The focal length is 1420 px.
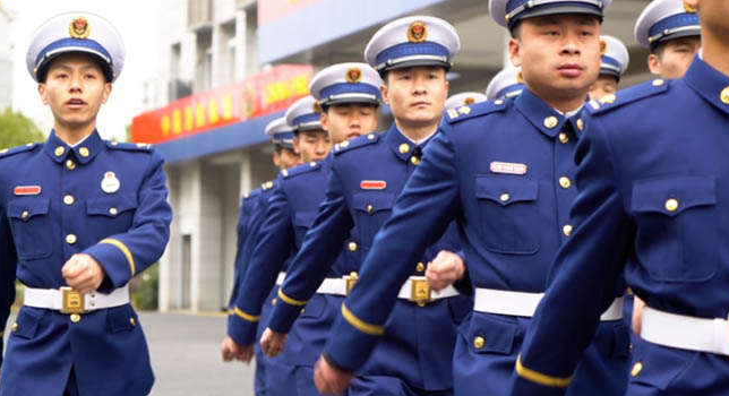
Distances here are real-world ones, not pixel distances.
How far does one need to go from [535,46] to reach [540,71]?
90mm

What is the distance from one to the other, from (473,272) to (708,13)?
1.83 metres

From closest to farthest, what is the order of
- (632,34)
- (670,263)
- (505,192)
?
(670,263) → (505,192) → (632,34)

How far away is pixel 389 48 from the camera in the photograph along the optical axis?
6765 millimetres

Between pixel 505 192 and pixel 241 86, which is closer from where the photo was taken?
pixel 505 192

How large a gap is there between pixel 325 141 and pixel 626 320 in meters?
5.15

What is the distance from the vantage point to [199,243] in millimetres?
38588

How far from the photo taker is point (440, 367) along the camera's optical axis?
605cm

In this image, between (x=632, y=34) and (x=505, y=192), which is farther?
(x=632, y=34)

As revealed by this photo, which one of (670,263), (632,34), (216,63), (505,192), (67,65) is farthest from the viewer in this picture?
(216,63)

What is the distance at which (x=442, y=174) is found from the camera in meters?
4.99

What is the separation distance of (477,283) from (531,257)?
0.24 metres

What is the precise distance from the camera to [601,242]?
343cm

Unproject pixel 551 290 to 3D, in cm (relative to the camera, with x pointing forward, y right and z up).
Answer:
(355, 47, -23)

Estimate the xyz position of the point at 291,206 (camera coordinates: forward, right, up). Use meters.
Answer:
(8.24, -0.42, -0.05)

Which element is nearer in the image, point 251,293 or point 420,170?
point 420,170

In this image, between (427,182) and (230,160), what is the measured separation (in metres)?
32.3

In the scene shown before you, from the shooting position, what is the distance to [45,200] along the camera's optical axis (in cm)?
585

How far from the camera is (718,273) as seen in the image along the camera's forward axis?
3.24m

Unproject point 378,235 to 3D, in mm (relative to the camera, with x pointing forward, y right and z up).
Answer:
(4868, 49, -130)

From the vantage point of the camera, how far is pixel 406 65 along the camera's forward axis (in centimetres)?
669

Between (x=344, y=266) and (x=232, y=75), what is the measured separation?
31.0 metres

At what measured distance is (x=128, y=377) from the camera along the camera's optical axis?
5696 mm
